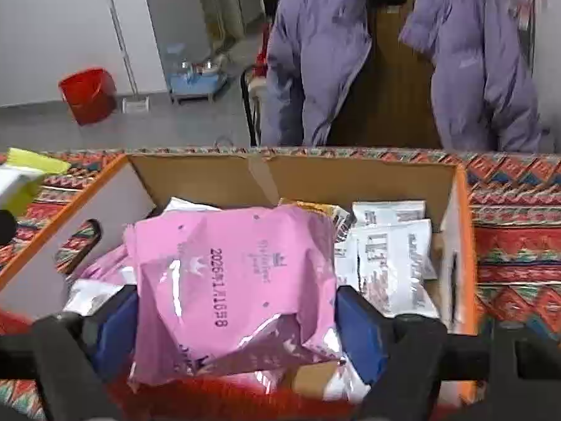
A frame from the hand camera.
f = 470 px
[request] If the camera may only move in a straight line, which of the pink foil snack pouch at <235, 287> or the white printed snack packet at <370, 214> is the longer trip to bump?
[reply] the white printed snack packet
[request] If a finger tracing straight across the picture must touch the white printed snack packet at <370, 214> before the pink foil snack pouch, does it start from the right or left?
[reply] right
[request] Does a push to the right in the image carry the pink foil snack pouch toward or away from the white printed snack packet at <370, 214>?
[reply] toward
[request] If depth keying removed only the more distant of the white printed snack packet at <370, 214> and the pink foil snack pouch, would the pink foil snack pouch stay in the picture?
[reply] yes
